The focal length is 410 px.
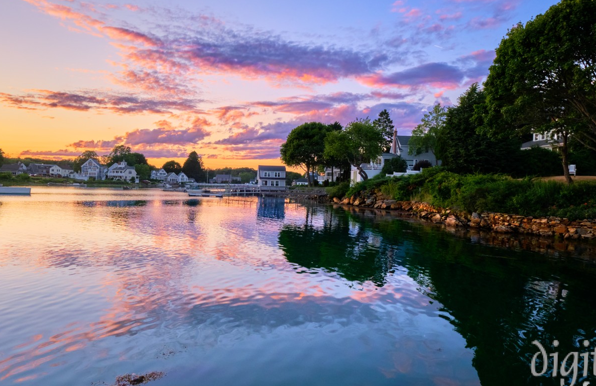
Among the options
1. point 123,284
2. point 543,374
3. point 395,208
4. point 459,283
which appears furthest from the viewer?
point 395,208

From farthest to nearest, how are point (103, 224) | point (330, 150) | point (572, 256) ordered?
point (330, 150) → point (103, 224) → point (572, 256)

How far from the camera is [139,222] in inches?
1287

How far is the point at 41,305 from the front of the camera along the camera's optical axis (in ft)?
33.2

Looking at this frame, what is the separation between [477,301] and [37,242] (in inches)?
794

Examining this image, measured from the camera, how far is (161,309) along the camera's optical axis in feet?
35.2

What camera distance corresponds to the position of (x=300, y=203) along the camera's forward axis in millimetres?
71324

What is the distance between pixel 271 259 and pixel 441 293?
7540 mm

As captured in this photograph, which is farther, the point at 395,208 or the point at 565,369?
the point at 395,208

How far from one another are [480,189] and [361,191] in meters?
25.0

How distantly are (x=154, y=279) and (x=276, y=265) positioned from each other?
5.68 meters

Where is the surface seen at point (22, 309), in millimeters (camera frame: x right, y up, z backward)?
(-7188, -3065, -9699)

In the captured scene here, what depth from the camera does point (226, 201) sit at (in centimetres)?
7588

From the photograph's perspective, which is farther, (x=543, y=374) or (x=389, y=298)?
(x=389, y=298)

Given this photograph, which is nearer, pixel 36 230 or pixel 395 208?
pixel 36 230

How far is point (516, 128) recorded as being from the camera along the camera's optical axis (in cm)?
3466

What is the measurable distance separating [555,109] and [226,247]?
2508 cm

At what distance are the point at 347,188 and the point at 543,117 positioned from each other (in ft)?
128

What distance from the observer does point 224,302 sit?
11.9 metres

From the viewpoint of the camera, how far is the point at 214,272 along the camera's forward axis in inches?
616

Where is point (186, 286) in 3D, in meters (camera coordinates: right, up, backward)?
(-3.77, -3.15, -13.33)

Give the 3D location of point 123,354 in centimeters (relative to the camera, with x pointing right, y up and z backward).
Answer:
(-346, -321, -768)

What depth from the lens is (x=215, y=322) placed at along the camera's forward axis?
1014 cm
